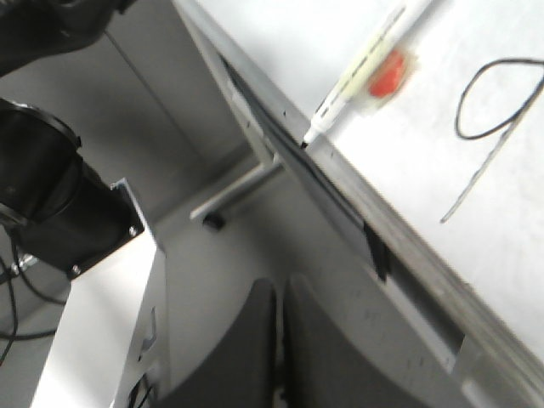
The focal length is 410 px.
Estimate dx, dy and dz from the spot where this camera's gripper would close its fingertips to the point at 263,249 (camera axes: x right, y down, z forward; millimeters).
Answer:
(-40, 144, 1227)

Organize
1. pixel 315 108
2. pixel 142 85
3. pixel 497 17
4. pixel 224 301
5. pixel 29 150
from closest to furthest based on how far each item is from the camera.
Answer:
pixel 497 17, pixel 315 108, pixel 29 150, pixel 142 85, pixel 224 301

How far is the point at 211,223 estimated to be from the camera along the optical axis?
4.634 ft

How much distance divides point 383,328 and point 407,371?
0.378 ft

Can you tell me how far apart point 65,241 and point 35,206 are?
5.8cm

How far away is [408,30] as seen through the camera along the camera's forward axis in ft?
0.81

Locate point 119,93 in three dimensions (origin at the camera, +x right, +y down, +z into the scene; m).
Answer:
(-0.394, -0.258, 1.057)

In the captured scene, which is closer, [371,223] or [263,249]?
[371,223]

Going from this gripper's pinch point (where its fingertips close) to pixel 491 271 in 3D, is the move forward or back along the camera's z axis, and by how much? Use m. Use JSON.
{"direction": "forward", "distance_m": 0.102}

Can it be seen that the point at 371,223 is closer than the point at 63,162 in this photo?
Yes

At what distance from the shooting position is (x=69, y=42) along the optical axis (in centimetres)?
18.0

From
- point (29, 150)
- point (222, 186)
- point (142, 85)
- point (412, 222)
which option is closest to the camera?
point (412, 222)

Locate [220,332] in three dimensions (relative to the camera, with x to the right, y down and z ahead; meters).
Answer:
(-0.167, 0.420, 1.275)

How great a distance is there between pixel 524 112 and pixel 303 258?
3.620 ft

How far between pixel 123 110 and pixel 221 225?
1.687 feet

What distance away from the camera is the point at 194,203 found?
1.50 meters

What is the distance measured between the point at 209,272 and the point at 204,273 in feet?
0.06

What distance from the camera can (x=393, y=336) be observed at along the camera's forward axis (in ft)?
3.56

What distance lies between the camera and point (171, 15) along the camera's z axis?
960 millimetres

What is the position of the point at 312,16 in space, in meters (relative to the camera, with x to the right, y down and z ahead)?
(0.028, -0.134, 0.314)

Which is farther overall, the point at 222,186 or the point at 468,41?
the point at 222,186

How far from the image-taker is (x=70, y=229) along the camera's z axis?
15.71 inches

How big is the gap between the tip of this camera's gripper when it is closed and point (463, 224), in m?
0.15

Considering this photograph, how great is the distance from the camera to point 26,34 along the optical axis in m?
0.17

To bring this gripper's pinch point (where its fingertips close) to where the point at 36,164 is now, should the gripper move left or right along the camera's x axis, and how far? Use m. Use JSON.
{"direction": "left", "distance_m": 0.203}

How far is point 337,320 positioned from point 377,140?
97.7 centimetres

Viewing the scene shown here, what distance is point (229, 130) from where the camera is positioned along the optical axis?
133.9 cm
